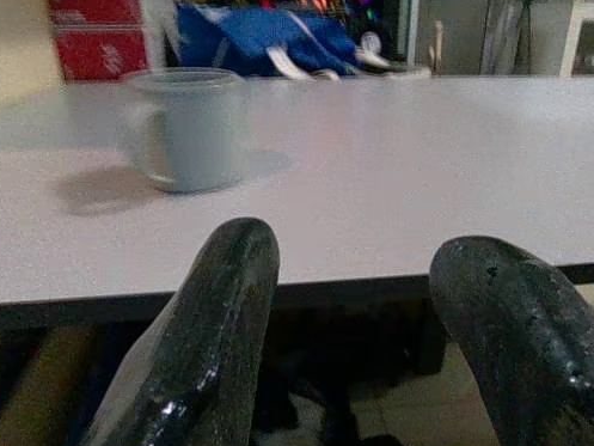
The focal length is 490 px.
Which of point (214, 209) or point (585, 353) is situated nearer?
point (585, 353)

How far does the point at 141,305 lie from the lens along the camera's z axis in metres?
0.243

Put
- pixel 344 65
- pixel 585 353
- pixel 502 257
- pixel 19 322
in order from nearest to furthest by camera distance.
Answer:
pixel 585 353 → pixel 502 257 → pixel 19 322 → pixel 344 65

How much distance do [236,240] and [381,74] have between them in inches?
41.54

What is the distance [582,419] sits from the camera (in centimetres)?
5.6

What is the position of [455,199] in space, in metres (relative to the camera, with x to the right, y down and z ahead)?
(0.117, -0.018, 0.351)

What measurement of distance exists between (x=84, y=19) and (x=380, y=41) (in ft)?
2.191

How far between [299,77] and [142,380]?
3.128 feet

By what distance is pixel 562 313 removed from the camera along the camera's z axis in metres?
0.064

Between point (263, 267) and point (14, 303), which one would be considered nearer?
point (263, 267)

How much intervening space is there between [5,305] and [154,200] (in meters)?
0.133

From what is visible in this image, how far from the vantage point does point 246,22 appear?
3.132 ft

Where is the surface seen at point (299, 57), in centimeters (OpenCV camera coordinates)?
(0.6, -34.2, 100.4)

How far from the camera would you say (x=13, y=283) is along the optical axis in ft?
0.834

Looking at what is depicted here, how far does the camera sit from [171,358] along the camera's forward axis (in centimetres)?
6.1

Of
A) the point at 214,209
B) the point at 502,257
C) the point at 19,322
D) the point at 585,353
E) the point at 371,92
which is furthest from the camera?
the point at 371,92

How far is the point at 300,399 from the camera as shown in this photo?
33.28 inches

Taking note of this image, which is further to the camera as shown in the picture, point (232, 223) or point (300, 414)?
point (300, 414)

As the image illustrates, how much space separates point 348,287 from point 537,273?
18.1 centimetres

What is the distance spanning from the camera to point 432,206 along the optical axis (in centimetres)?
34.0

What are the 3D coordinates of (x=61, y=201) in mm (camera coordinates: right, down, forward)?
(-167, -15, 356)

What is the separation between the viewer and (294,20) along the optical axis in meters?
0.985

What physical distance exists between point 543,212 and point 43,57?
0.812 m
